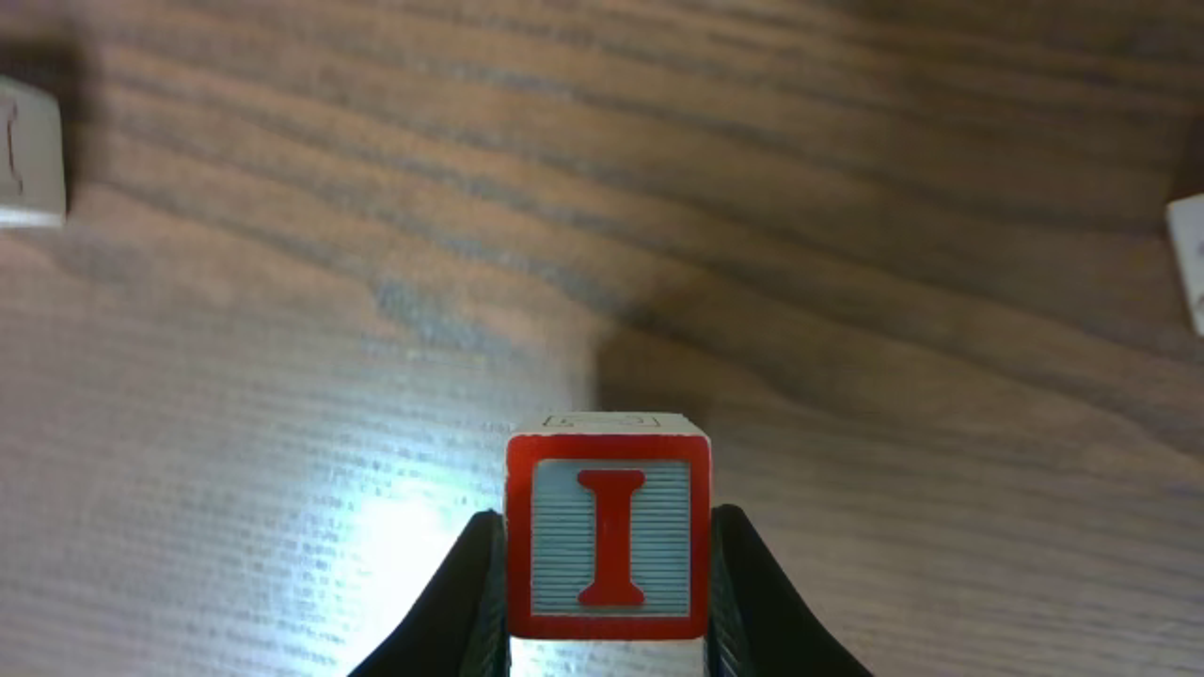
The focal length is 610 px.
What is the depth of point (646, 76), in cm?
13.8
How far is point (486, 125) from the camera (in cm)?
14.0
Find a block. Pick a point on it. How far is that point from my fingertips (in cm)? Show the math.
Where the fingertips would meet: at (595, 560), depth ≈ 9.5 cm
Block: at (608, 471), depth ≈ 8.3 cm
Ahead = object depth - fingertip depth = 8.3 - 9.5 = -1.2 cm
Right of the fingertips ≈ 0.2 cm
Down from the fingertips ≈ -1.6 cm
Total distance = √(ahead² + right² + down²) = √((-1.2)² + 0.2² + (-1.6)²) = 2.0 cm
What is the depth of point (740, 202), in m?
0.14
